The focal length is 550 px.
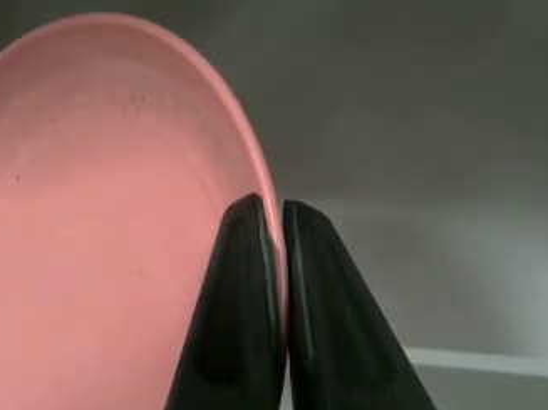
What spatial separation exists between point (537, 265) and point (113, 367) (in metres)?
0.201

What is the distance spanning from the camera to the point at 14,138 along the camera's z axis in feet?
0.576

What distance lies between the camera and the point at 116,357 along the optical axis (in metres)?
0.151

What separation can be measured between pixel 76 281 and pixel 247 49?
29.7 cm

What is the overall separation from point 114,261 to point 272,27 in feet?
1.021

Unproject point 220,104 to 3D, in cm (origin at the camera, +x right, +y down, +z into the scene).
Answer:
(-1.2, -2.2, 12.2)

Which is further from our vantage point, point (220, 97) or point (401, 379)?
point (220, 97)

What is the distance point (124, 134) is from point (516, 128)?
0.240 metres

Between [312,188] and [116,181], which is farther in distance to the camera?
[312,188]

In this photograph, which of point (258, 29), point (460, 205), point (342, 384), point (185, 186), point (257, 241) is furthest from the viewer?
point (258, 29)

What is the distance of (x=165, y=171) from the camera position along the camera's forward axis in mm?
150

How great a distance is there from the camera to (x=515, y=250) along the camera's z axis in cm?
27.0

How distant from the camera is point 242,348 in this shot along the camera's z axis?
0.273ft

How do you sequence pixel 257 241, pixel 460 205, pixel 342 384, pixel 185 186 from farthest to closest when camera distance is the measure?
pixel 460 205
pixel 185 186
pixel 257 241
pixel 342 384

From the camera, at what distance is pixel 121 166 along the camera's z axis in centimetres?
15.9

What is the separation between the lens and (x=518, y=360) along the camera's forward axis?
23.8 cm

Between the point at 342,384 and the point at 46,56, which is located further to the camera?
the point at 46,56

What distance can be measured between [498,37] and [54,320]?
0.326 m

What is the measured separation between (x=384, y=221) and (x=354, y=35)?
0.554 feet

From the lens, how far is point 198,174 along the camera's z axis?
14.3cm

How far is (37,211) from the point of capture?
0.173 m

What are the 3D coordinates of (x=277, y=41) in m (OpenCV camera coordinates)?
(0.001, -0.123, 0.420)

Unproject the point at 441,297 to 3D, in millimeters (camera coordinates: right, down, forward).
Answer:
(77, 43, 263)
